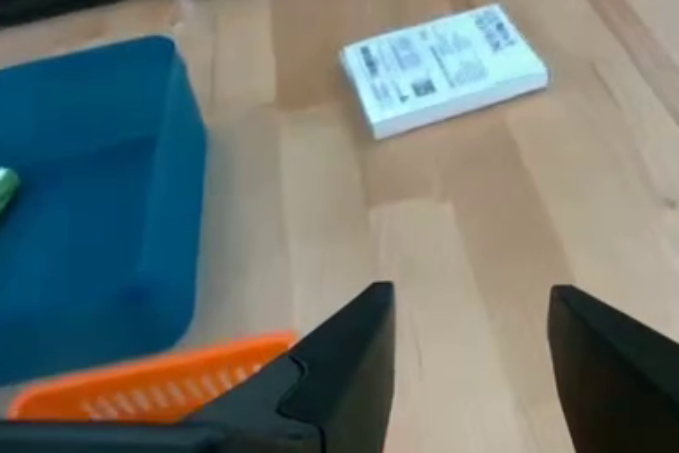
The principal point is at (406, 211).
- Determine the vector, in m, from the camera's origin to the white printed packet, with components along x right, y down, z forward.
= 0.022, -0.091, 0.371
